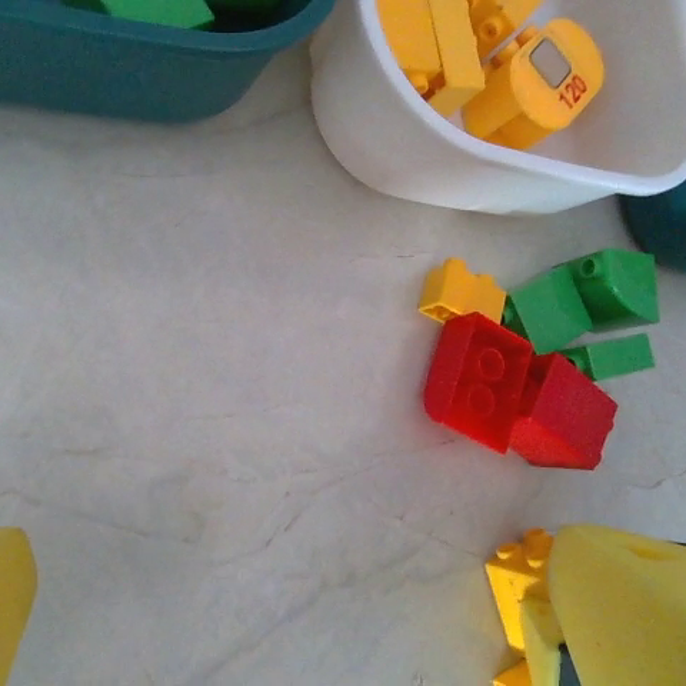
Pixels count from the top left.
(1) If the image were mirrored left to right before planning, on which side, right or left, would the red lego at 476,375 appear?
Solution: Left
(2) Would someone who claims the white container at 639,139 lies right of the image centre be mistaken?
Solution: No
